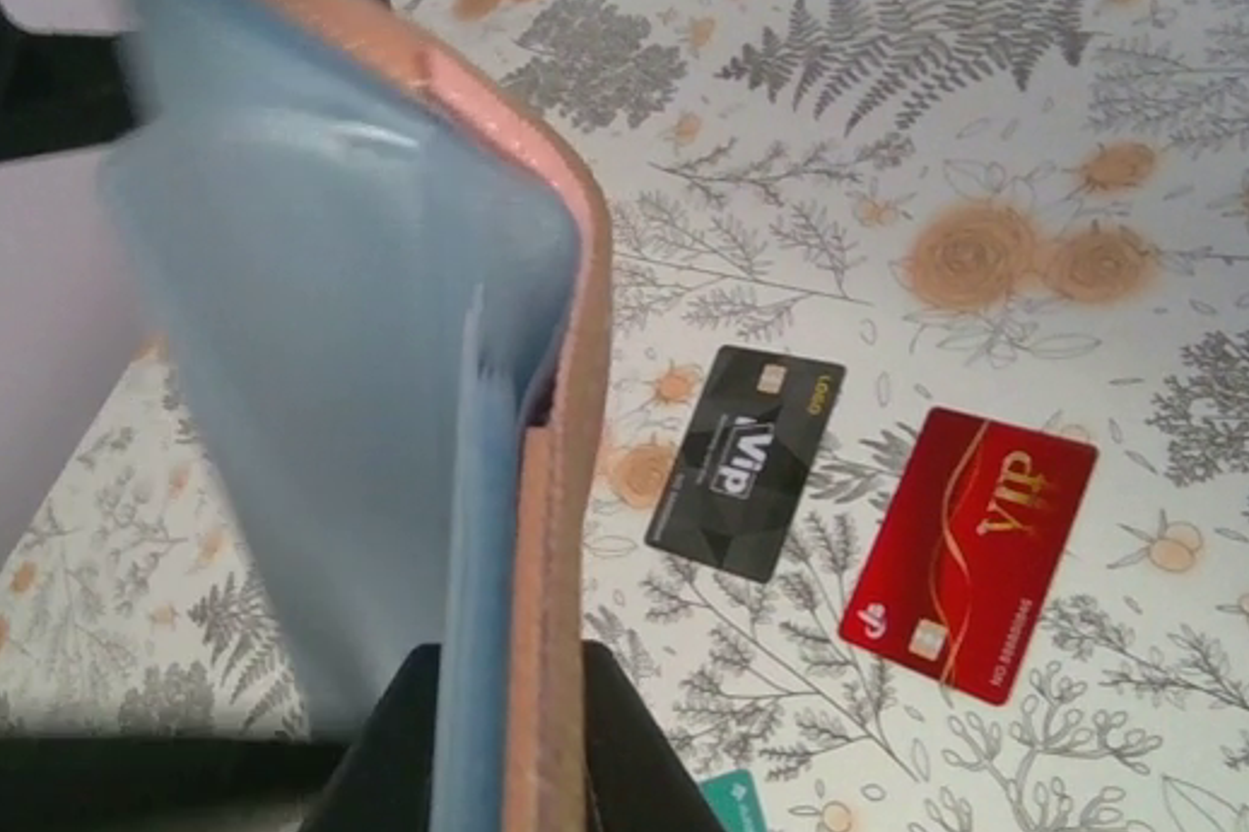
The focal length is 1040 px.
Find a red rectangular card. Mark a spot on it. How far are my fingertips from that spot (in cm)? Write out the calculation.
Where the fingertips would meet: at (522, 698), depth ~ 9.5 cm
Red rectangular card: at (968, 548), depth ~ 32.5 cm
Ahead = object depth - fingertip depth = 32.5 - 9.5 = 23.0 cm
Right of the fingertips ~ 14.5 cm
Down from the fingertips ~ 3.5 cm
Straight-line distance = sqrt(ahead**2 + right**2 + down**2) = sqrt(23.0**2 + 14.5**2 + 3.5**2) = 27.4 cm
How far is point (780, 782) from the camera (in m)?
0.33
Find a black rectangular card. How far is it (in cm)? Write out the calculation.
Position in the image: (770, 391)
Opposite edges: (707, 563), (781, 356)
Size in the image = sqrt((781 - 707)**2 + (563 - 356)**2) = 220 px
Physical size ~ 8.3 cm
Depth = focal length * physical size / size in the image = 1040 * 8.3 / 220 = 39.2 cm
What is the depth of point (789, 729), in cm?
33.0
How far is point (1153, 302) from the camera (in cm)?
32.8
